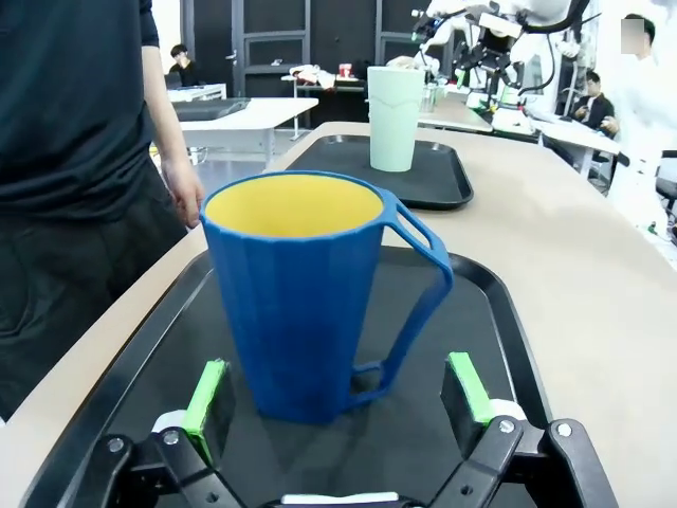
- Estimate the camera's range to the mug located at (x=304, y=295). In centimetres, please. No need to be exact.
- 13 cm.
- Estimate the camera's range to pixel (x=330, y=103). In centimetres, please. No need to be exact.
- 415 cm.
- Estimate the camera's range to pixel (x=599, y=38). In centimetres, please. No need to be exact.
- 294 cm.
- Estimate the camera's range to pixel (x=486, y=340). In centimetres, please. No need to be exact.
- 25 cm.
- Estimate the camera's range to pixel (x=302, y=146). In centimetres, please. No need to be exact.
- 69 cm.
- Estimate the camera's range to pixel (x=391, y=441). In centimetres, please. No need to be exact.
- 18 cm.
